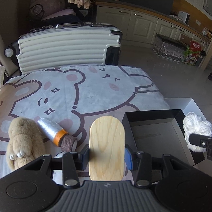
which farther the tan plush toy located at (x=22, y=140) vs the open black box located at (x=156, y=138): The open black box.
the cartoon-bear tablecloth located at (x=83, y=91) or the oval wooden block located at (x=106, y=146) in front: The oval wooden block.
distance camera to the brown bandage roll located at (x=68, y=143): 10.0 inches.
the spot at (x=76, y=84) camera distance: 18.0 inches.
the spot at (x=183, y=147) distance from lens: 12.4 inches.
